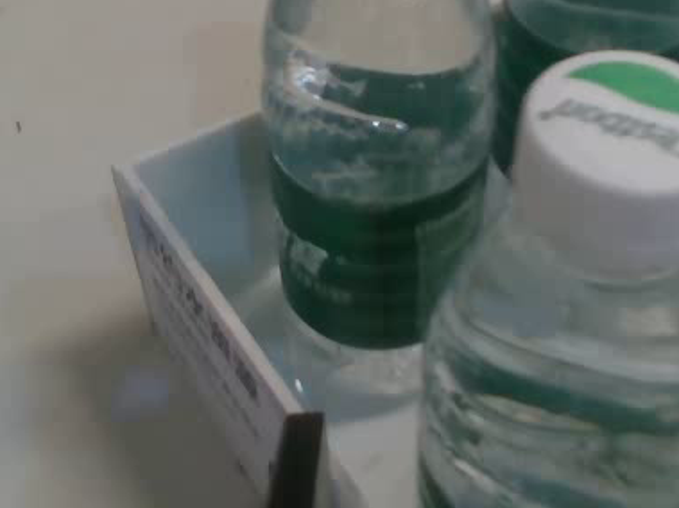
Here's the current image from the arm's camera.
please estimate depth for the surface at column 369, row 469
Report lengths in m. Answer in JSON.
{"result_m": 0.328}
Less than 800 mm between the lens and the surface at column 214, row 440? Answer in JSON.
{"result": true}
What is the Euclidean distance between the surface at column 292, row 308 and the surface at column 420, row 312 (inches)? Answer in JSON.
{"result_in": 1.6}
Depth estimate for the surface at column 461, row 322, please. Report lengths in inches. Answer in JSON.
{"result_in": 7.9}
